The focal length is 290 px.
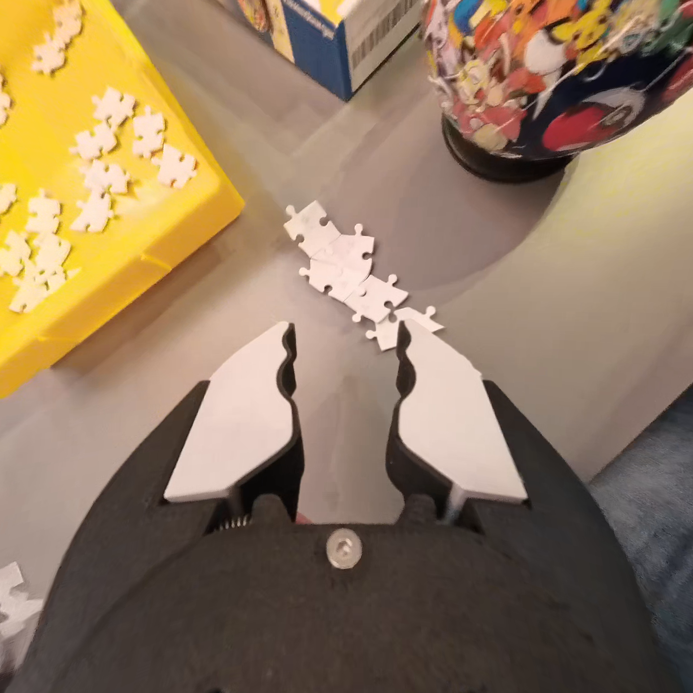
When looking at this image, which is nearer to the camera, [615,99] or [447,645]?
[447,645]

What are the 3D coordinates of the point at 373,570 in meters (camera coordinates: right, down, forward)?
(0.004, 0.036, 0.046)

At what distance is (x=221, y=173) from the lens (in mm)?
156

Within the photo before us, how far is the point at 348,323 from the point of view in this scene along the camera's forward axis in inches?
7.56

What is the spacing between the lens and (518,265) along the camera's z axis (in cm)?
18.1

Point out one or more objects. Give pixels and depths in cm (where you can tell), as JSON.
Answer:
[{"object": "yellow tray", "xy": [150, 270], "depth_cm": 17.5}, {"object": "half-built puzzle ball", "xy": [562, 71], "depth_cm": 10.5}, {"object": "black stand", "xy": [502, 165]}]

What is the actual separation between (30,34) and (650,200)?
48.9cm

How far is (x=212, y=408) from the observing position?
81 millimetres

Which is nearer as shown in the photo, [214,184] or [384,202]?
[214,184]

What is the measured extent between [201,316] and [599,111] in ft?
0.763

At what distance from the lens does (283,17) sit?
0.185 metres

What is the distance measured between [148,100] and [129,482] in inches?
11.60

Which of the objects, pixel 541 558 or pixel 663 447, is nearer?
pixel 541 558

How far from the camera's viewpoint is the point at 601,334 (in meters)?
0.171

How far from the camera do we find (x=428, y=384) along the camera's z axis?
3.50 inches

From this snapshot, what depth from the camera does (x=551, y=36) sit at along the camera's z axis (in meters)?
0.099

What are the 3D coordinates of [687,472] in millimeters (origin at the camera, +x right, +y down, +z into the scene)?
(206, 76, 175)

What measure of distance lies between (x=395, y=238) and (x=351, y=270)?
37 millimetres
